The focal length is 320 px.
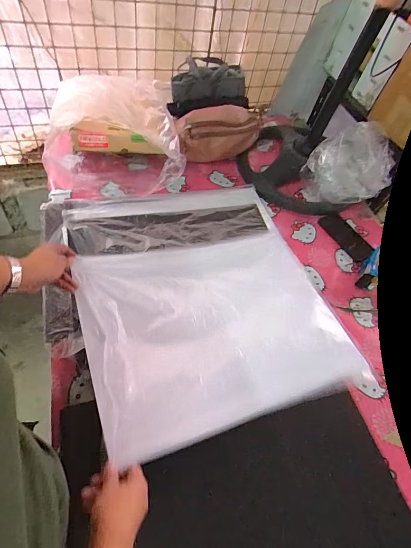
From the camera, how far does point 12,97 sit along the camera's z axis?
2.991 feet

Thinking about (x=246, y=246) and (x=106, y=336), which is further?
(x=246, y=246)

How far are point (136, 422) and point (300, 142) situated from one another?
0.886 m

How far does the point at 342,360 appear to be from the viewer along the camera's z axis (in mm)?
626

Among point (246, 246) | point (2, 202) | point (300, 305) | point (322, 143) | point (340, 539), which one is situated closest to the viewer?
point (340, 539)

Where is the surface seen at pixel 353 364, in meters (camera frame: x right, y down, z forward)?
(0.286, 0.175, 0.626)

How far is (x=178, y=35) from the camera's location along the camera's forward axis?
911 millimetres

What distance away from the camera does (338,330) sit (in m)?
0.674

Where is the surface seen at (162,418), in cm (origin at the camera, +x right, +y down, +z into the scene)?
(-6.7, 22.9, 51.1)

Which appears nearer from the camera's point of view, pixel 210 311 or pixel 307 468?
pixel 307 468

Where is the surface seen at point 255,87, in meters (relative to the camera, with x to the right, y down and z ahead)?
(0.169, -0.631, 1.096)

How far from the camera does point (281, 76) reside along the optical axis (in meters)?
1.078

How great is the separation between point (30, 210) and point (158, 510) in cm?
102.1

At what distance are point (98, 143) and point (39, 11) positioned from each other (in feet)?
1.043

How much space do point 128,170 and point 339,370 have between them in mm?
736

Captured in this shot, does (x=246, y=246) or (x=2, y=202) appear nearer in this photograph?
(x=246, y=246)

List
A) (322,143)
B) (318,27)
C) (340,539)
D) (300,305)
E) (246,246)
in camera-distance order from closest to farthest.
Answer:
(340,539) → (300,305) → (246,246) → (322,143) → (318,27)

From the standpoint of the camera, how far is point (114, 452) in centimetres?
47.3

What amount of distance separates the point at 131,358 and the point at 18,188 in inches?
33.86

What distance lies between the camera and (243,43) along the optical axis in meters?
0.985

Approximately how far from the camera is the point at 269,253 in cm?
76.7

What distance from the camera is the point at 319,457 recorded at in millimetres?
547

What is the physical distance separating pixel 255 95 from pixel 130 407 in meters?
1.073
